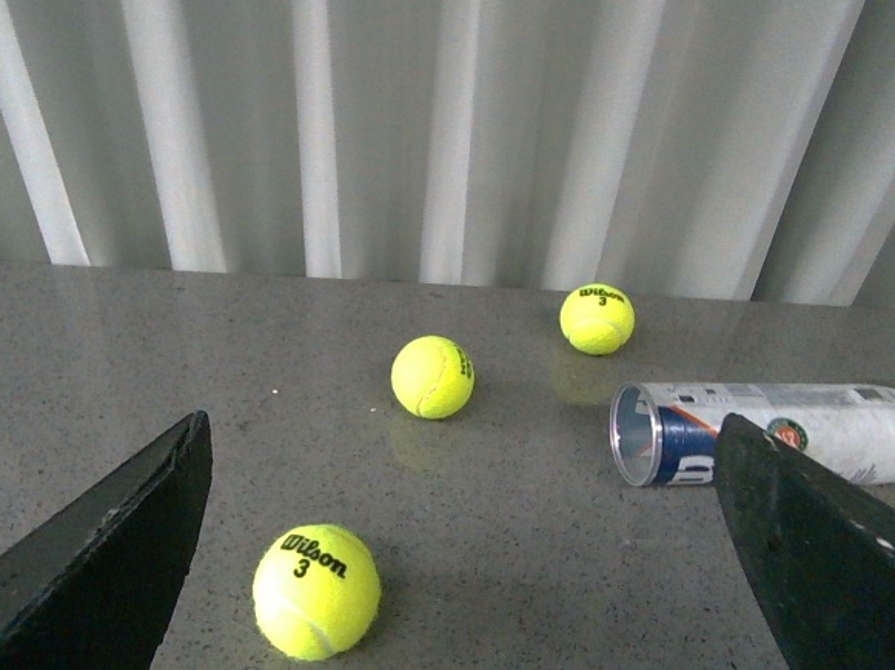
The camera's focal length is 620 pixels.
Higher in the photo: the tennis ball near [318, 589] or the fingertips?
the fingertips

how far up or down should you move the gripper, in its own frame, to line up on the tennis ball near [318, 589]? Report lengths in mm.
down by 206 millimeters

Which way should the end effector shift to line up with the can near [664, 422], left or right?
right

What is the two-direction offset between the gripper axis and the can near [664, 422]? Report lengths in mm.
right by 172 millimeters and down by 208 millimeters

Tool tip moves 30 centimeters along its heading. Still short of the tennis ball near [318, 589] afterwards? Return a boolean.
false

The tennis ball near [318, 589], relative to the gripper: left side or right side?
left

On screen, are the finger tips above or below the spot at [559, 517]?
above

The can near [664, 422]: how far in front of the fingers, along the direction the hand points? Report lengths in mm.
about 248 millimeters

